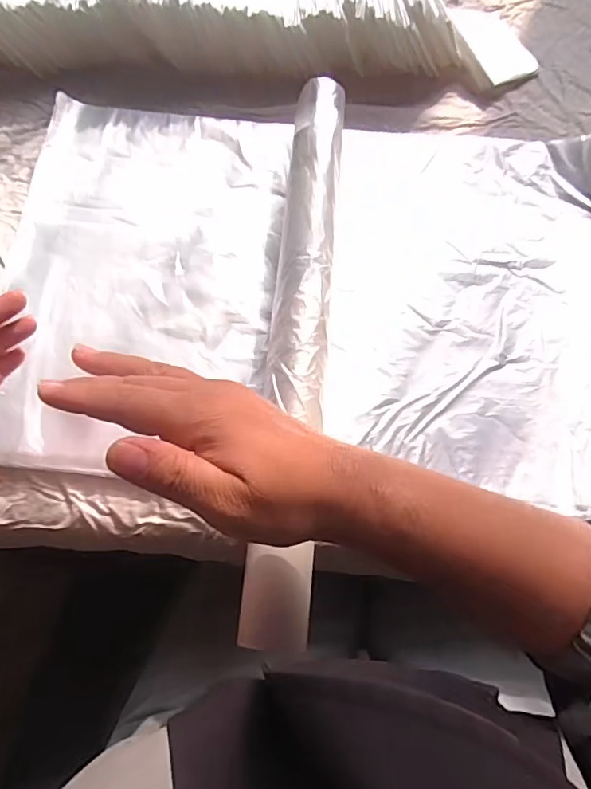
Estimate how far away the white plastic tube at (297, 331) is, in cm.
36.1
